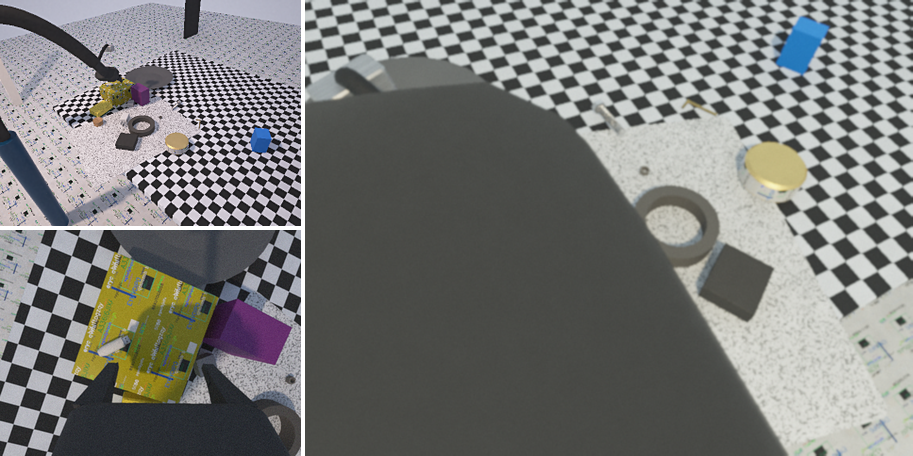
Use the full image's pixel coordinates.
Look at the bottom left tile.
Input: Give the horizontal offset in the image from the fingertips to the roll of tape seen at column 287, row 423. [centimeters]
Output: Right 22.6 cm.
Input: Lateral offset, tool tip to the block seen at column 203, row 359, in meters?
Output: Right 0.069 m.
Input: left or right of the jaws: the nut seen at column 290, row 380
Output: Right.
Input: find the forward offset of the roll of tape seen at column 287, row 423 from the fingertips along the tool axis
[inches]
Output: 1.0 in.
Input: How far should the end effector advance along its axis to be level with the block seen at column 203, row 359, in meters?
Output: 0.069 m.
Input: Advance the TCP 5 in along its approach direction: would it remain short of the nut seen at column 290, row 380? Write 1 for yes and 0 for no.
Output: 0
